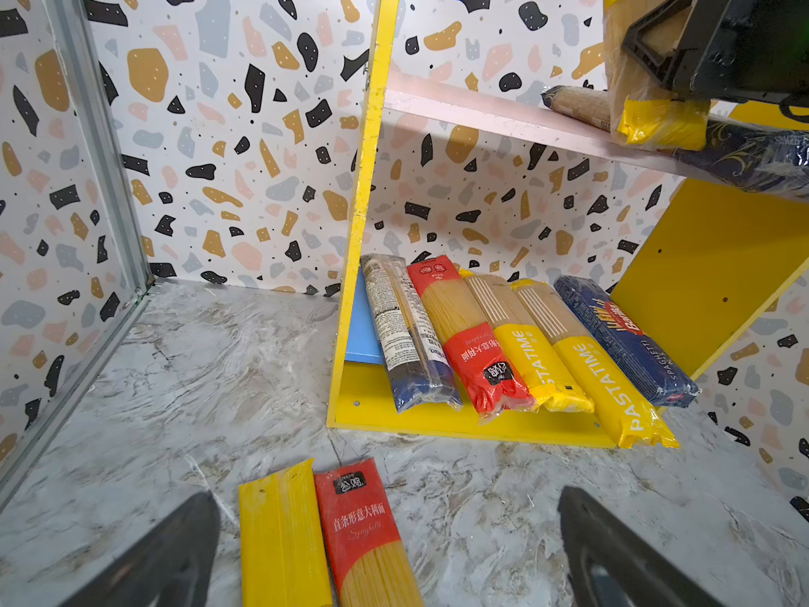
**Question:** What's the spacing between the jaw tips and the red spaghetti pack at [496, 388]? Tell me briefly.
**Answer:** 31.3 cm in a straight line.

**Question:** Exercise: find the lateral displacement from the fingertips to the yellow pack at [557, 393]. Tell me briefly.
**Answer:** About 19.5 cm right, I think.

**Question:** Tell me how far into the scene the yellow pack at [557, 393] sits, measured from the camera. Tell me briefly.
**Answer:** Depth: 39.1 cm.

